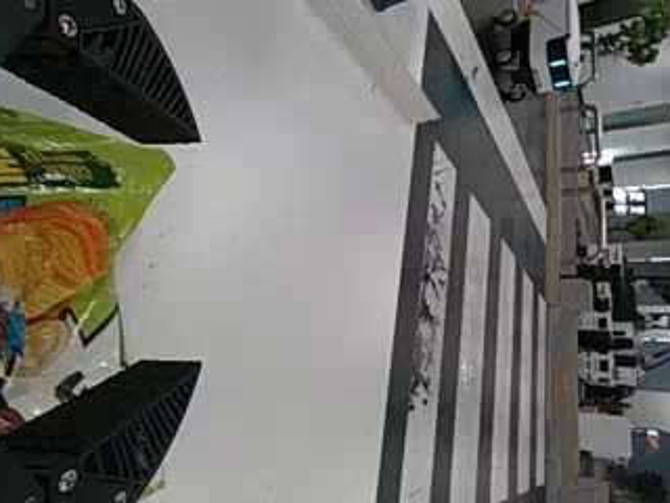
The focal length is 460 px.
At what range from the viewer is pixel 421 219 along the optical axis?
103.22 inches

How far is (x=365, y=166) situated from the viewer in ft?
1.960

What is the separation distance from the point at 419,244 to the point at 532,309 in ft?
10.700

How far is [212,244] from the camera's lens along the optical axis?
0.381 metres

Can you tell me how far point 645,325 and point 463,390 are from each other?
8955mm

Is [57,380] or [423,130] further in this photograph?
[423,130]

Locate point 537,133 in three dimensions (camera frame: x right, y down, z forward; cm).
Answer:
(276.1, -161.9, 604.7)

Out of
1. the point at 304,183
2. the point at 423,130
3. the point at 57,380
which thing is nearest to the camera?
the point at 57,380

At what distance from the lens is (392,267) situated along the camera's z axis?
0.645m

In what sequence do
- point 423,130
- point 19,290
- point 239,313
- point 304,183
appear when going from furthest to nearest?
point 423,130
point 304,183
point 239,313
point 19,290

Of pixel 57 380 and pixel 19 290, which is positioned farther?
pixel 57 380

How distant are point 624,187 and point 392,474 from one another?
43.064 feet

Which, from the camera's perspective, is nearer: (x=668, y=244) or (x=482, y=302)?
(x=482, y=302)

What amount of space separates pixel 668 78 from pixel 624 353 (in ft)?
21.466

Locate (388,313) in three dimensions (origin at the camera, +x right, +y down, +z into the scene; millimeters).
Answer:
(75, 86, 630)

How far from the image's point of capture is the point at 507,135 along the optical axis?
459.2 centimetres

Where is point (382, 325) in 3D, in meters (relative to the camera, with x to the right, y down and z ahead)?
(0.064, 0.100, 0.612)

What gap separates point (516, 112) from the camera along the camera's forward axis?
16.333ft

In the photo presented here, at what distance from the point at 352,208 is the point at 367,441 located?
0.290m

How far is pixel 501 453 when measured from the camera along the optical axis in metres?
3.803

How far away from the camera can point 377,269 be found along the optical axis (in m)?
0.609

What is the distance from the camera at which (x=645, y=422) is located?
12020mm

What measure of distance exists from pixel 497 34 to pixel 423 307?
324.0 cm
